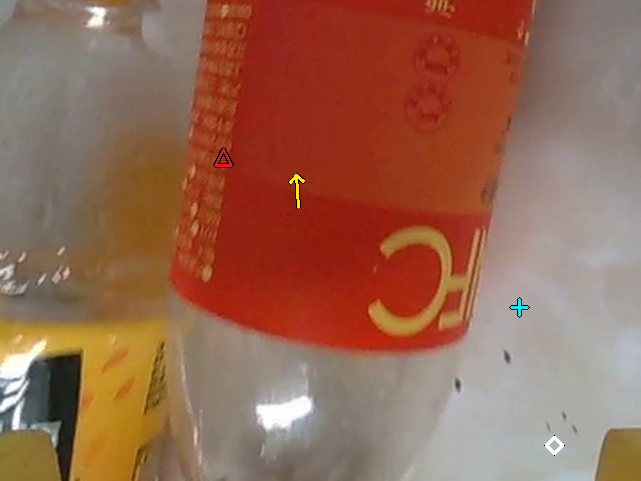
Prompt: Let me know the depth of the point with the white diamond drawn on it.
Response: 15.4 centimeters

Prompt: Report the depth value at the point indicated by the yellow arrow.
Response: 10.5 centimeters

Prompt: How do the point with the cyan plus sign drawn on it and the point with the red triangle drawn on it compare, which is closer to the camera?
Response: The point with the red triangle drawn on it

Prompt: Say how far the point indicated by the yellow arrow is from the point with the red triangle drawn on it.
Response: 1.3 centimeters

